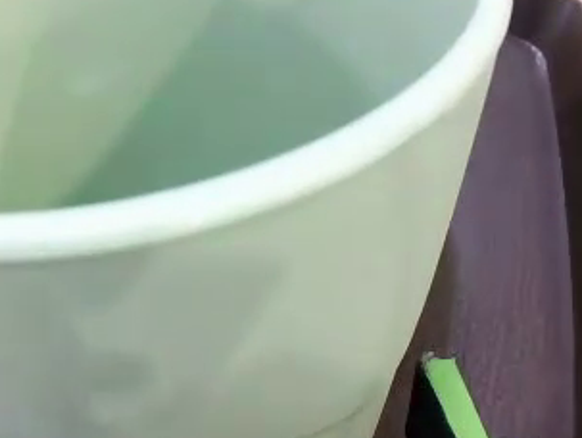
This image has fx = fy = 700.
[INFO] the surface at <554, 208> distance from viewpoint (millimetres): 262
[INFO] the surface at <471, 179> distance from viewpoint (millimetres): 274
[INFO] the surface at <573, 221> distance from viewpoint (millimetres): 253
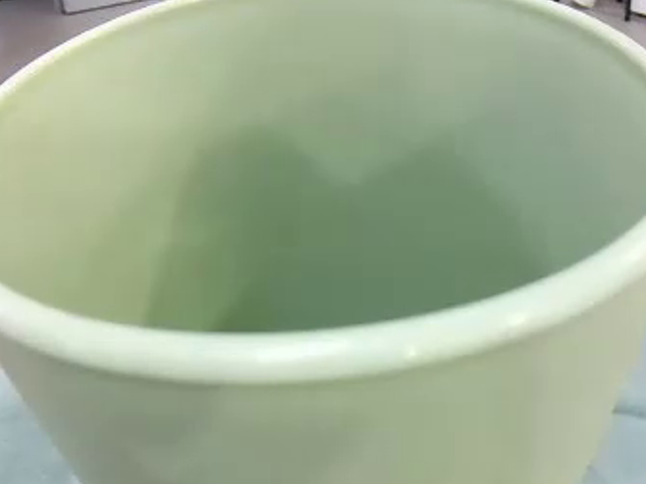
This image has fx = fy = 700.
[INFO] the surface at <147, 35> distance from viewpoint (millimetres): 102
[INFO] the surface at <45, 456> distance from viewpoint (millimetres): 227
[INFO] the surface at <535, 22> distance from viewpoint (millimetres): 92
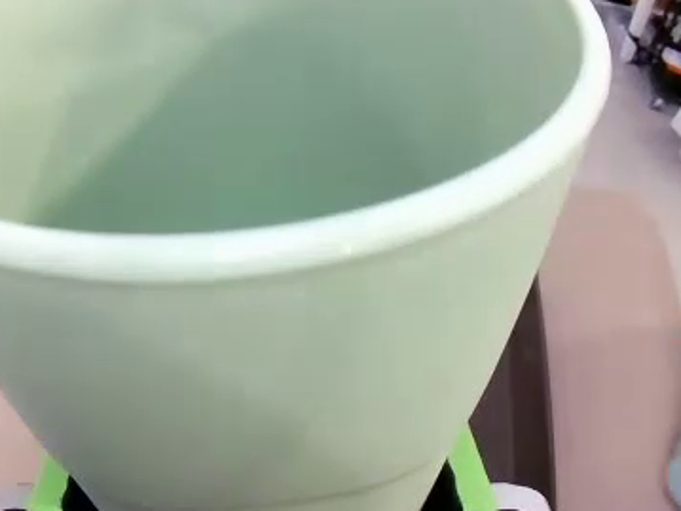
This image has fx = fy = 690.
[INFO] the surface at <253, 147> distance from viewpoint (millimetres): 124
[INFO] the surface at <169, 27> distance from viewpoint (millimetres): 108
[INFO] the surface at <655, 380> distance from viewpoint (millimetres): 490
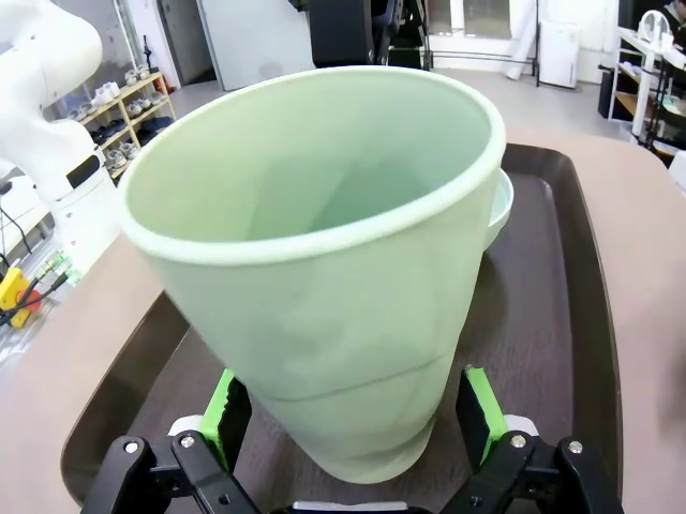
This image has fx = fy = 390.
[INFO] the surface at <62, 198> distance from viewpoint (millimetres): 432
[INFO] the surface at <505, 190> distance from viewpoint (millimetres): 237
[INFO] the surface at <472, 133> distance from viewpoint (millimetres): 82
